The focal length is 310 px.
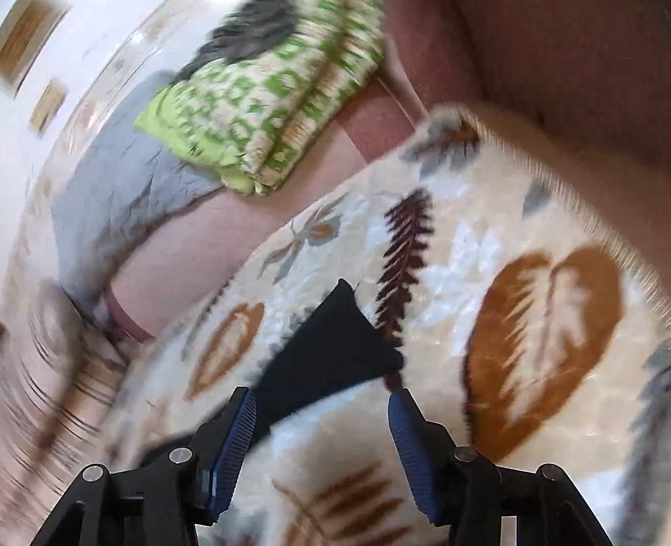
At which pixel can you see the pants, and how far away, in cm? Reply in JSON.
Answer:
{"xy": [335, 340], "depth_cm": 27.2}

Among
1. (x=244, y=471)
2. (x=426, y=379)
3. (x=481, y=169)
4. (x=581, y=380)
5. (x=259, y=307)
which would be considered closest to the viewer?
(x=581, y=380)

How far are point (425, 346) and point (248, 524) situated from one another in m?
0.209

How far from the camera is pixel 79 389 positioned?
465mm

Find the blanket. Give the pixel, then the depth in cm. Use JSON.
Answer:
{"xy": [539, 329], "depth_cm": 17.1}

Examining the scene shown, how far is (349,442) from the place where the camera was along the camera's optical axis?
0.197 m

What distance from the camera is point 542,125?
0.291 metres

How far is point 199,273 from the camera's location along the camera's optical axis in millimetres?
580

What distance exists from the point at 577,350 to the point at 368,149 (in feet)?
1.370

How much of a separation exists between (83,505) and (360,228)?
0.353m

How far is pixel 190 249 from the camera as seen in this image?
55.8 cm

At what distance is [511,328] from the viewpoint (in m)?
0.185

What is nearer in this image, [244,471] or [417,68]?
[244,471]

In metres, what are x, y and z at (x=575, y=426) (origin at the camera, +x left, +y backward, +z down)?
(-0.134, -0.119, 0.077)

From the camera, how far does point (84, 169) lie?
0.561 metres

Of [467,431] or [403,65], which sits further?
[403,65]

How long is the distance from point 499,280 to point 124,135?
0.693 metres

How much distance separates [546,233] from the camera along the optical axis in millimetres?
209

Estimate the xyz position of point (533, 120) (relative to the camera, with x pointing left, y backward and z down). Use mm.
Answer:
(-250, -307, -201)
